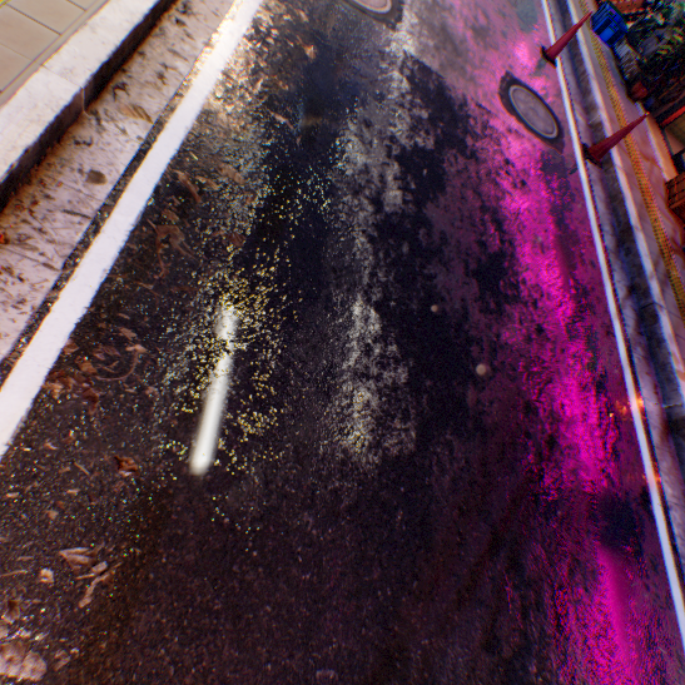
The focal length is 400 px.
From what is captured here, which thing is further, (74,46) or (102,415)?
(74,46)

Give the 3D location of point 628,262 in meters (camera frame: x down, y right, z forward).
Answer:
(-1.12, 3.96, 5.84)

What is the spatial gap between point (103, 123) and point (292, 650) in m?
3.36

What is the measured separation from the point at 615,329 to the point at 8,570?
588 centimetres

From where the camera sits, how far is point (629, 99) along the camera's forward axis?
8.85 m

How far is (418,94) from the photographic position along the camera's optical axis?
4929mm

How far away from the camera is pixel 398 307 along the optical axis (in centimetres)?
334

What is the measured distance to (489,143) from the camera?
533 cm

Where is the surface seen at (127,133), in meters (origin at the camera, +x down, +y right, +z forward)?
(-1.43, -1.48, 2.66)

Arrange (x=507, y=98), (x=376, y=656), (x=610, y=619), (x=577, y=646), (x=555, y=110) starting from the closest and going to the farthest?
1. (x=376, y=656)
2. (x=577, y=646)
3. (x=610, y=619)
4. (x=507, y=98)
5. (x=555, y=110)

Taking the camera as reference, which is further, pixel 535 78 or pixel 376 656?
pixel 535 78

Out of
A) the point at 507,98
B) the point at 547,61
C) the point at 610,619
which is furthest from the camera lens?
the point at 547,61

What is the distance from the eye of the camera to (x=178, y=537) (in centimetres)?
194

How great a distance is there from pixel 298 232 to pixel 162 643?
2632mm

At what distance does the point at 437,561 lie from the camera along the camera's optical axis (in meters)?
2.61

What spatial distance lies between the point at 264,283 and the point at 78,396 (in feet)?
4.36

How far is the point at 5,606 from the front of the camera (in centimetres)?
155

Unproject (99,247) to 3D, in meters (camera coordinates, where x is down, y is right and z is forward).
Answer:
(-0.56, -1.44, 2.29)

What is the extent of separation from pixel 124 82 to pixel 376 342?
2.64m

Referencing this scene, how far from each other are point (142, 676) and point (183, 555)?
47 centimetres

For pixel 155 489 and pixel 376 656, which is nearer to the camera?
pixel 155 489

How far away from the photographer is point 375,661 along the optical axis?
2188mm

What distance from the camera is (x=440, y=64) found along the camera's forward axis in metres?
5.56
